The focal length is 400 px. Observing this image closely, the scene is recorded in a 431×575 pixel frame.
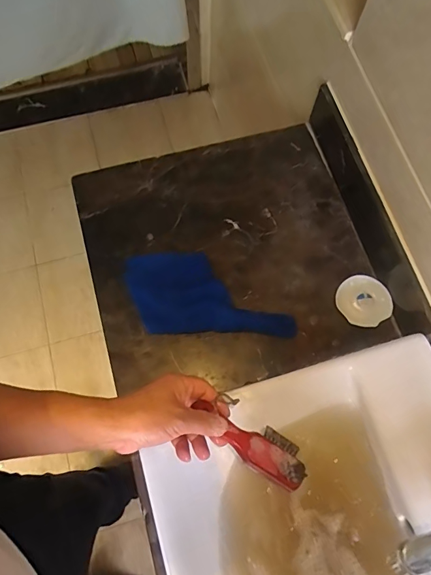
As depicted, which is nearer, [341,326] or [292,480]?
[292,480]

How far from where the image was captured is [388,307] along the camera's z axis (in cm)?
71.0

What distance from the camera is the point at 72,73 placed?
1.696 meters

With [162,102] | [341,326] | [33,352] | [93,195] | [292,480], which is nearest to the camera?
[292,480]

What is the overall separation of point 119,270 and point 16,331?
874 millimetres

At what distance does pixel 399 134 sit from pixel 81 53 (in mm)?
1186

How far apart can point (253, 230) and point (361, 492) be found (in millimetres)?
464

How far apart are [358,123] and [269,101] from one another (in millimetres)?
1010

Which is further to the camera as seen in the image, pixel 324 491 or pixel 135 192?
pixel 135 192

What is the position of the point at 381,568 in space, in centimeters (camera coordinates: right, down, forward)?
(21.3, 36.0, 51.9)

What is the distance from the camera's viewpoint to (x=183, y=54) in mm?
1634

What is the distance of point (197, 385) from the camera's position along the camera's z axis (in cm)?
48.3

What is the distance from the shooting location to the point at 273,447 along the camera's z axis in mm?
498

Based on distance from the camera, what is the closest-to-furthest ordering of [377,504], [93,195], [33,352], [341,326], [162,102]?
[377,504]
[341,326]
[93,195]
[33,352]
[162,102]

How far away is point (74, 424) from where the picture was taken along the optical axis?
41.0cm

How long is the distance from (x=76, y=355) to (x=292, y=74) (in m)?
1.288

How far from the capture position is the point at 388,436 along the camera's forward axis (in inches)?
21.80

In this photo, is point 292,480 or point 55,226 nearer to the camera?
point 292,480

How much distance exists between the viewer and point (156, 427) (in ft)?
1.382

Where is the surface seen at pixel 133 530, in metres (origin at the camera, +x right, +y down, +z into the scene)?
(-0.240, 0.713, 1.184)

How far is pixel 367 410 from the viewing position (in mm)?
561

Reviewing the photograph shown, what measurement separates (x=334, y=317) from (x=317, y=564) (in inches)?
14.44

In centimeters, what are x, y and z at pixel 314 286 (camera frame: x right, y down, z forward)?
(18.0, -0.2, 73.5)
